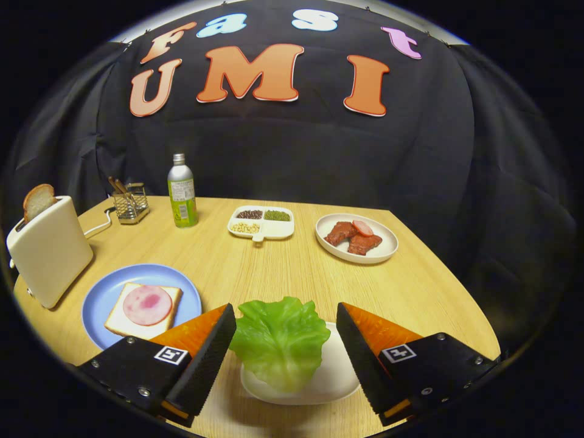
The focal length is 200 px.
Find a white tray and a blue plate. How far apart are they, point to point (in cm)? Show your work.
White tray: pixel (274, 229), depth ≈ 47.3 cm
Blue plate: pixel (145, 274), depth ≈ 26.7 cm
Offset across the image ≈ 22.9 cm
Depth offset = 47.3 − 26.7 = 20.6 cm
Distance = √(offset across the image² + depth offset²) = √(22.9² + 20.6²) = 30.8 cm
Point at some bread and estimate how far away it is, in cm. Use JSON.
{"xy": [150, 330], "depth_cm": 17.4}
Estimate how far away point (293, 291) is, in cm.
31.5
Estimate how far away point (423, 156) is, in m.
0.60
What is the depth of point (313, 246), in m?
0.44
